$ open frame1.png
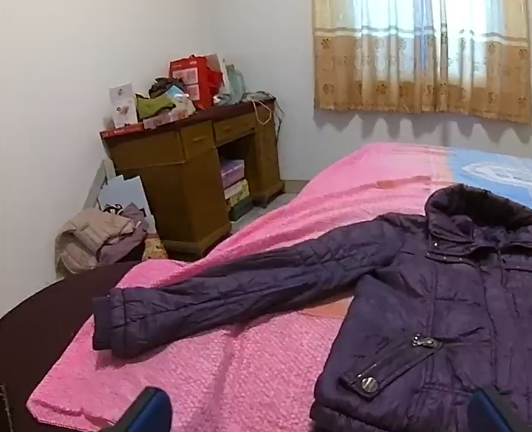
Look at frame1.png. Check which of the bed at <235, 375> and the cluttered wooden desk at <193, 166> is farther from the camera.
The cluttered wooden desk.
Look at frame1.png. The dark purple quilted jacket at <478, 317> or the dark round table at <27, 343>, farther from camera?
The dark round table.
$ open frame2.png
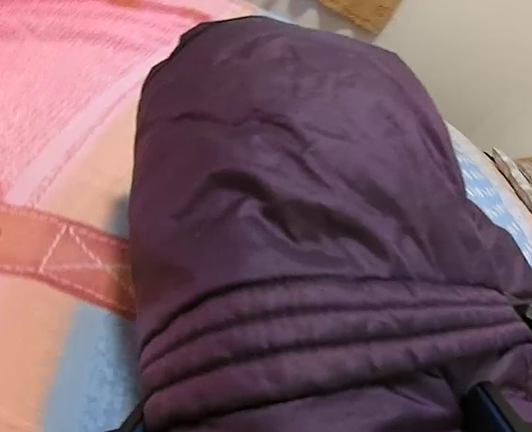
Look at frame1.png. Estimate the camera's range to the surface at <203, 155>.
Approximately 1.866 m.
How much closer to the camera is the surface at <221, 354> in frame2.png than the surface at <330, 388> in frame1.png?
0.206 m.
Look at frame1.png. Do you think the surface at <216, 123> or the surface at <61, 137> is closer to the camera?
The surface at <61, 137>.
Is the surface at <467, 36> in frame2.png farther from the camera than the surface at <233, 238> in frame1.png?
Yes.
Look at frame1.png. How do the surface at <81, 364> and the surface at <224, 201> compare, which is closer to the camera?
The surface at <81, 364>.
